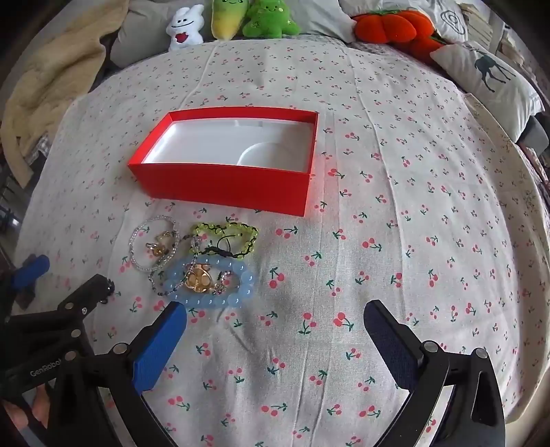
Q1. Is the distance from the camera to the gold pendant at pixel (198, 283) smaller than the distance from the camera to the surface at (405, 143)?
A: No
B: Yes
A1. B

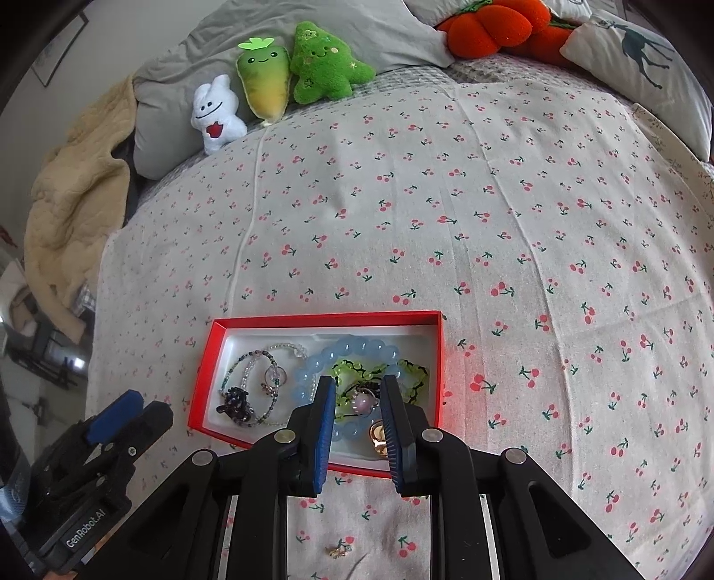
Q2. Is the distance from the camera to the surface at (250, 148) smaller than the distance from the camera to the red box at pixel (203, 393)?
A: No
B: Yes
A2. A

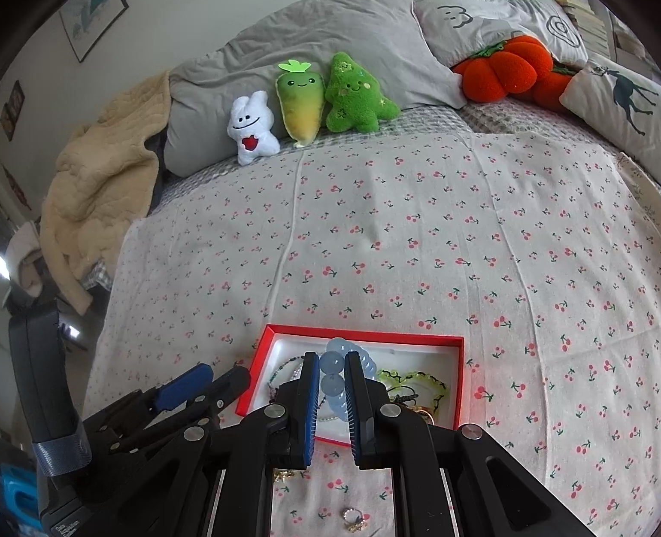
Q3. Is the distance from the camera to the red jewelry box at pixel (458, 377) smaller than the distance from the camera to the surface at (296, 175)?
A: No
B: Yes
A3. B

